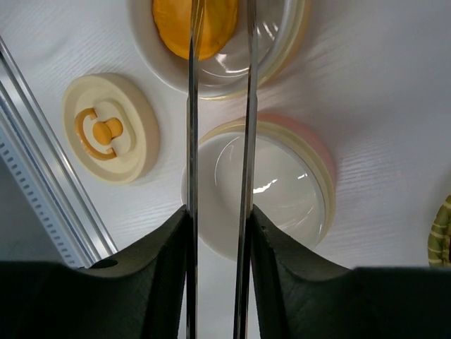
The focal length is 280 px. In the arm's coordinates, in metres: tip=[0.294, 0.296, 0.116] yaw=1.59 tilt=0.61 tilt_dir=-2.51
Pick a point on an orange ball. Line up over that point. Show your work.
Orange ball: pixel (174, 27)
Spot straight below the gripper: (262, 157)
Error right in the picture ≈ -0.059 m
Error up in the picture ≈ 0.095 m
Picture right, in the arm's axes = (cos(yaw), sin(yaw)) = (cos(1.59), sin(1.59)) = (-0.019, 1.000)
Picture up, in the arm's axes = (-sin(yaw), cos(yaw)) = (-1.000, -0.019)
Move = error right × picture right + error up × picture up = -0.059 × (-0.019, 1.000) + 0.095 × (-1.000, -0.019) = (-0.094, -0.061) m
New position = tip + move = (0.294, 0.296) + (-0.094, -0.061) = (0.200, 0.235) m
Length of the move = √((-0.094)² + (-0.061)²) = 0.112 m
Lined up before moving (within 0.02 m)? 0.112 ≥ 0.02, so no
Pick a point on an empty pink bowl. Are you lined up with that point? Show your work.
Empty pink bowl: pixel (281, 183)
Spot straight below the gripper: (262, 157)
Error right in the picture ≈ 0.019 m
Error up in the picture ≈ -0.019 m
Picture right, in the arm's axes = (cos(yaw), sin(yaw)) = (cos(1.59), sin(1.59)) = (-0.019, 1.000)
Picture up, in the arm's axes = (-sin(yaw), cos(yaw)) = (-1.000, -0.019)
Move = error right × picture right + error up × picture up = 0.019 × (-0.019, 1.000) + (-0.019) × (-1.000, -0.019) = (0.019, 0.019) m
New position = tip + move = (0.294, 0.296) + (0.019, 0.019) = (0.313, 0.315) m
Length of the move = √(0.019² + 0.019²) = 0.027 m
Lined up (within 0.02 m)? 0.027 ≥ 0.02, so no
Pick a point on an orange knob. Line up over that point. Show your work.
Orange knob: pixel (110, 127)
Spot straight below the gripper: (262, 157)
Error right in the picture ≈ -0.154 m
Error up in the picture ≈ 0.011 m
Picture right, in the arm's axes = (cos(yaw), sin(yaw)) = (cos(1.59), sin(1.59)) = (-0.019, 1.000)
Picture up, in the arm's axes = (-sin(yaw), cos(yaw)) = (-1.000, -0.019)
Move = error right × picture right + error up × picture up = -0.154 × (-0.019, 1.000) + 0.011 × (-1.000, -0.019) = (-0.008, -0.154) m
New position = tip + move = (0.294, 0.296) + (-0.008, -0.154) = (0.286, 0.142) m
Length of the move = √((-0.008)² + (-0.154)²) = 0.154 m
Lined up before moving (within 0.02 m)? 0.154 ≥ 0.02, so no
